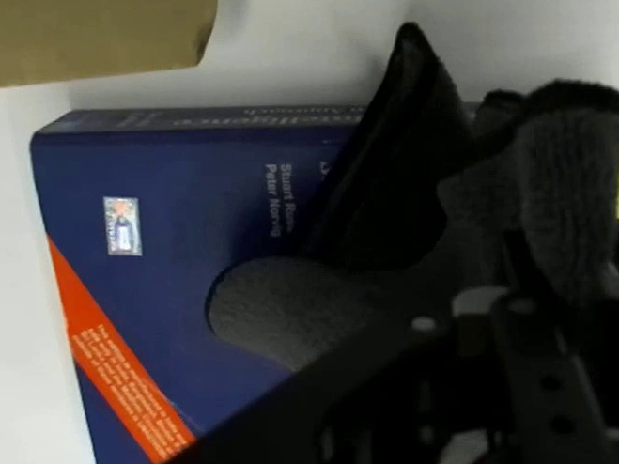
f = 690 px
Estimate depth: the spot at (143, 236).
About 29.5 centimeters.
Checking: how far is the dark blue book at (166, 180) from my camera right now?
It's roughly 28.5 centimeters from the lens.
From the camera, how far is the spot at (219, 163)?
That's 28.0 centimeters.
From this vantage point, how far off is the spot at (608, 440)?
The depth is 8.3 centimeters.
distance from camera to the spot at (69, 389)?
About 38.4 centimeters from the camera.
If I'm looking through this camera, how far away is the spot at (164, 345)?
Depth: 31.5 centimeters.
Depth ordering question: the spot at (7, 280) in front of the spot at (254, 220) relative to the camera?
no
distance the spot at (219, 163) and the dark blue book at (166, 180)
Best guess: 2.2 centimeters.
